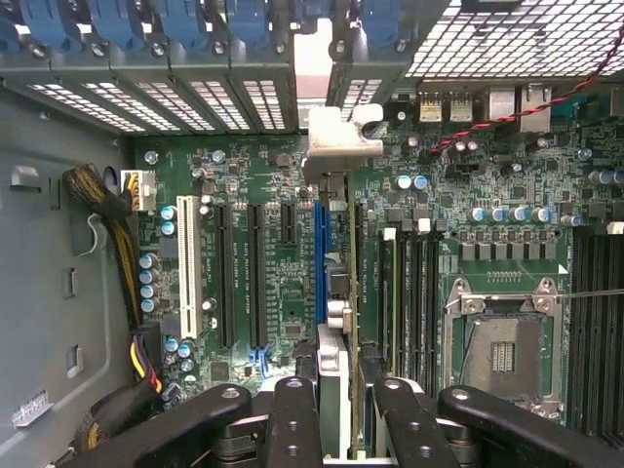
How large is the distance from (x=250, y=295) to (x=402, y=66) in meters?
0.160

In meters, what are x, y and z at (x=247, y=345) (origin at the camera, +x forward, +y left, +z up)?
(0.243, 0.040, -0.068)

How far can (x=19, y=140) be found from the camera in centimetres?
15.1

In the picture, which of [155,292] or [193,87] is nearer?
[193,87]

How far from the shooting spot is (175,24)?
0.378ft

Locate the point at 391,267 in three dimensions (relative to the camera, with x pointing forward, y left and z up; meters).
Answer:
(0.231, -0.048, -0.017)

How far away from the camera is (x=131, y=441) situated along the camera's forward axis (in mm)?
80

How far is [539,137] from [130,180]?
9.33 inches

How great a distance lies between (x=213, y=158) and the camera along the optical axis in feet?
0.770

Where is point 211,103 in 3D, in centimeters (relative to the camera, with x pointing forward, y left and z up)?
(17.1, 4.5, 6.0)

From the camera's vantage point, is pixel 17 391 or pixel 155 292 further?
pixel 155 292

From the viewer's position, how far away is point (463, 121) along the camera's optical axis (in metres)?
0.221

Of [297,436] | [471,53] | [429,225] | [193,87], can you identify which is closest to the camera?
[297,436]

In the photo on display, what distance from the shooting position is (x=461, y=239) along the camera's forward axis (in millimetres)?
241

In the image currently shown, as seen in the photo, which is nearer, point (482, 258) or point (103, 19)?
point (103, 19)

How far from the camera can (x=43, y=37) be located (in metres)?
0.117

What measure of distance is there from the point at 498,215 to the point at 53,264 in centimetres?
23.9

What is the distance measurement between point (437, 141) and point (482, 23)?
9.6 cm

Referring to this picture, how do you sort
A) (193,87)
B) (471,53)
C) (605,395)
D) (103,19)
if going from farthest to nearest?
1. (605,395)
2. (471,53)
3. (193,87)
4. (103,19)

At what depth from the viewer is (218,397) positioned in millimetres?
97

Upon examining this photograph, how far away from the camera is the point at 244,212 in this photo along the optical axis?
0.782 ft

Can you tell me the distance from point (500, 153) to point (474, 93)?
0.045 metres
